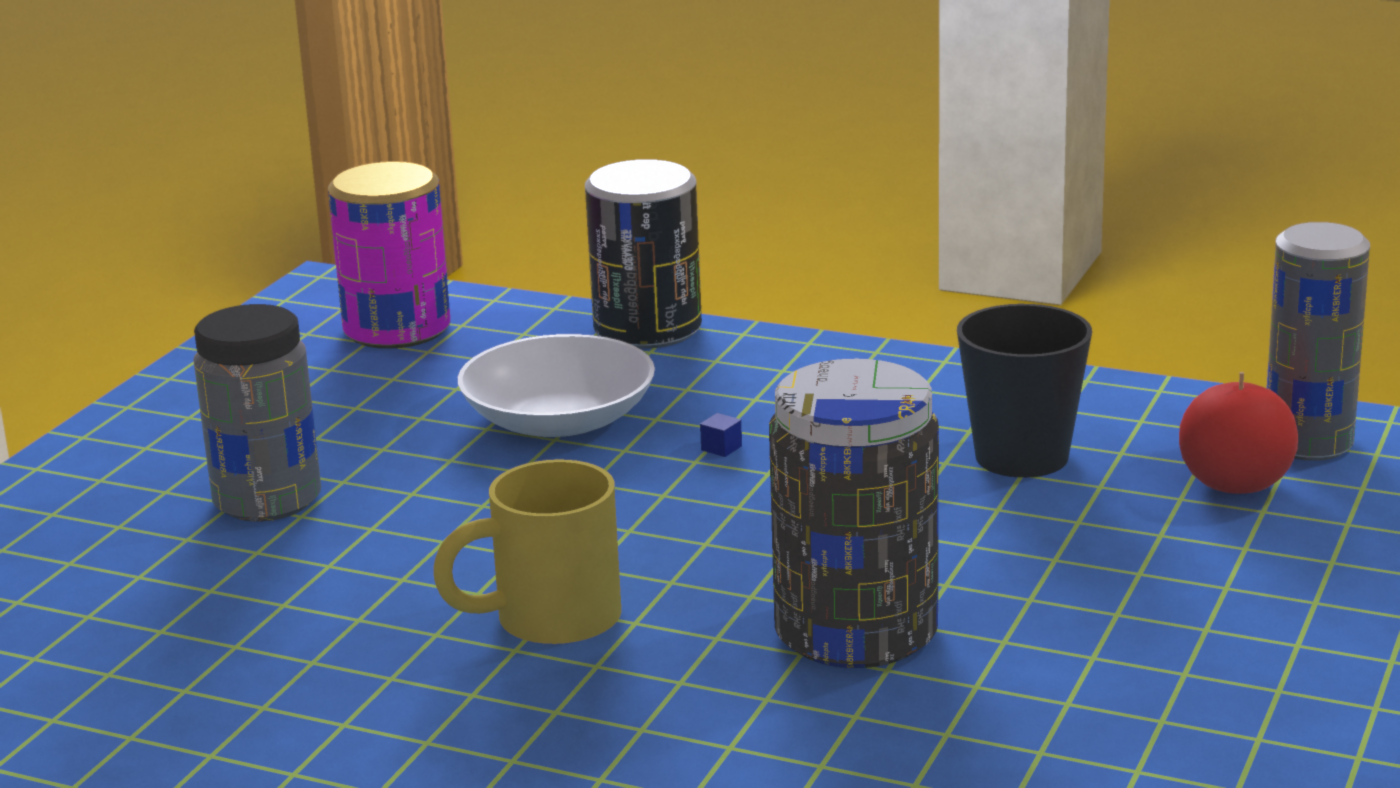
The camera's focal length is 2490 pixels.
Is the cup at (1023, 387) more distant from the camera than 2.6 m? Return JSON.
Answer: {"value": false}
how far away is the can at (644, 253) from the camera in this shot
Give it in m. Return JSON.
Answer: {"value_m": 1.6}
I'm trying to figure out how much farther back the spot at pixel (609, 401) is than the spot at pixel (540, 647). Any idea? Give it in m. Return JSON.
Answer: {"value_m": 0.3}
What is the distance between the camera and the jar at (854, 512)? Give it in m. Return JSON.
Answer: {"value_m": 1.2}
